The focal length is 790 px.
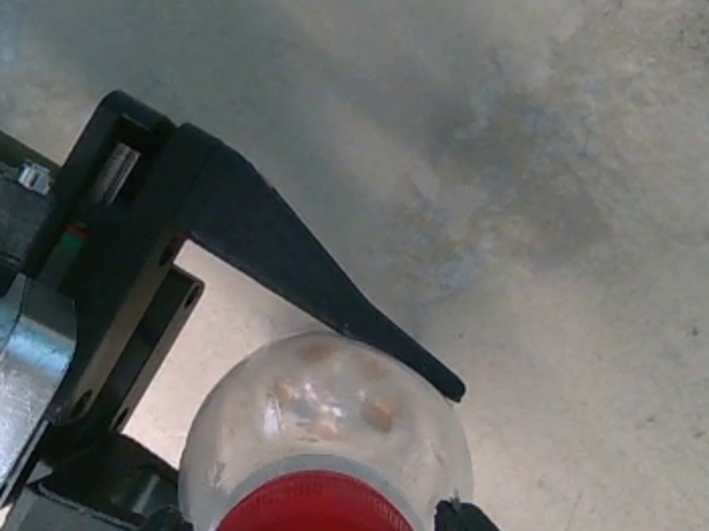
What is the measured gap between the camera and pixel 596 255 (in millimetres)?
341

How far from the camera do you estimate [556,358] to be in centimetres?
33.8

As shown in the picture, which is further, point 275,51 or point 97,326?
point 275,51

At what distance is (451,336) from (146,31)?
189mm

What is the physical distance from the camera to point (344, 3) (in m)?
0.347

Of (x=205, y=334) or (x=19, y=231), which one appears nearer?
(x=19, y=231)

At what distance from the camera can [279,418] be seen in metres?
0.146

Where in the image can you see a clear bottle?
(324, 414)

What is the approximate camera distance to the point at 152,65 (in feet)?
1.132

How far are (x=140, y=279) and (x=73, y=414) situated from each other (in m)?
0.038

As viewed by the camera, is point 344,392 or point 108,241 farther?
point 108,241

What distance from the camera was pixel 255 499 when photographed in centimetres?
9.7

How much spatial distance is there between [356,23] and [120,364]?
0.198 meters

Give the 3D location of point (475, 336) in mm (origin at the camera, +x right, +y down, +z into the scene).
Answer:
(51, 30, 339)

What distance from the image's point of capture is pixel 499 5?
1.137 ft

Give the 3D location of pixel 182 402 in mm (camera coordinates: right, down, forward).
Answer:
(-74, 59, 337)

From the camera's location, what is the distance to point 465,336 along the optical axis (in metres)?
0.339

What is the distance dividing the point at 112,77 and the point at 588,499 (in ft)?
0.898
